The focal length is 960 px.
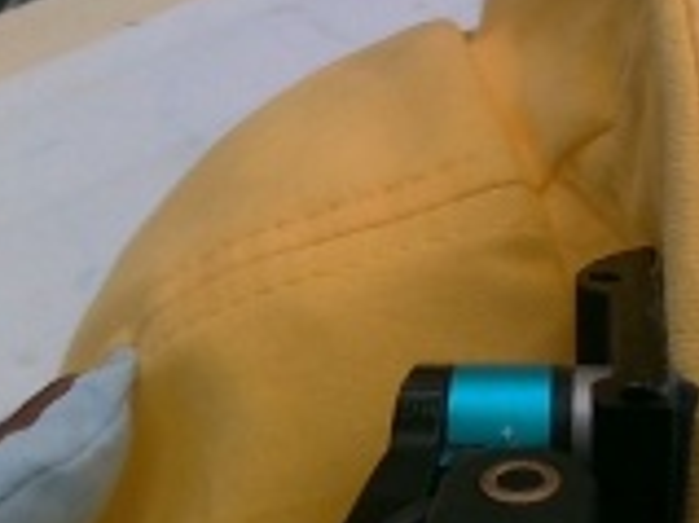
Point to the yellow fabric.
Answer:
(371, 239)

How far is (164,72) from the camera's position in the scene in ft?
1.33

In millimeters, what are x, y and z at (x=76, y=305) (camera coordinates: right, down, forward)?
(-85, 15, 339)

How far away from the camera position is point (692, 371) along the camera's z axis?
0.09 meters

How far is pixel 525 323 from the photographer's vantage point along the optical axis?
0.16 m

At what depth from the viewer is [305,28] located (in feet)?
1.35

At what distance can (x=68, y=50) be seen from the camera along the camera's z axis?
1.445 feet

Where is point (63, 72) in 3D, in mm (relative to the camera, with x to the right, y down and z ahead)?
(-108, -74, 416)

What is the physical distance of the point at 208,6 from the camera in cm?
42.8

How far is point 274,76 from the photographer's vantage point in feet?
1.29

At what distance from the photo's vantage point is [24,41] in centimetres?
45.5
